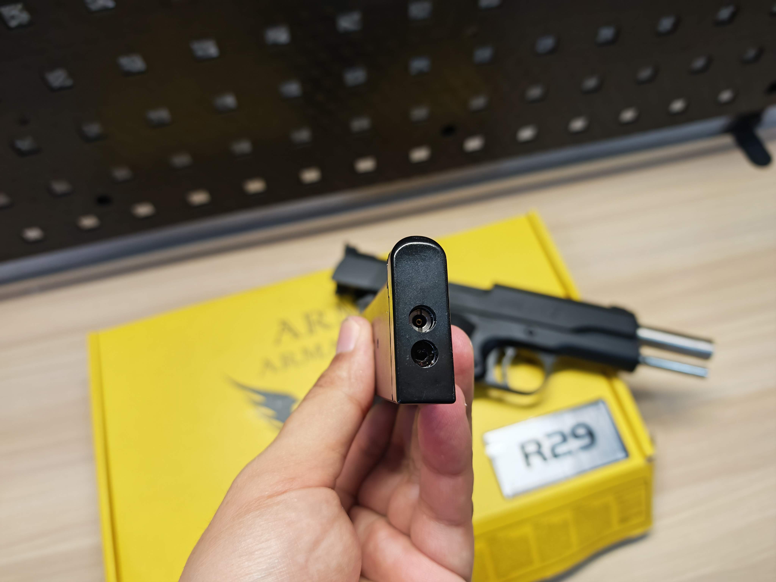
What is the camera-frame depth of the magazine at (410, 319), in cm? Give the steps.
Opposite edges: (405, 237), (416, 404)
Actual size across the view ≈ 5.8 cm
Size in pixels = √((416 − 405)² + (404 − 237)²) = 167 px
Focal length ≈ 540 px
Distance from the camera = focal length × actual size / size in pixels = 540 × 5.8 / 167 = 18.8 cm
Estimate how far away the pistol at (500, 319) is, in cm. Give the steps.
Opposite edges: (335, 290), (706, 377)
Actual size across the view ≈ 22.6 cm
Size in pixels = √((706 − 335)² + (377 − 290)²) = 381 px
Distance from the camera = focal length × actual size / size in pixels = 540 × 22.6 / 381 = 32.0 cm
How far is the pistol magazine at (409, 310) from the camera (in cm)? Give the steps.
Opposite edges: (405, 237), (416, 403)
Actual size across the view ≈ 5.8 cm
Size in pixels = √((416 − 405)² + (403 − 237)²) = 166 px
Distance from the camera = focal length × actual size / size in pixels = 540 × 5.8 / 166 = 18.9 cm
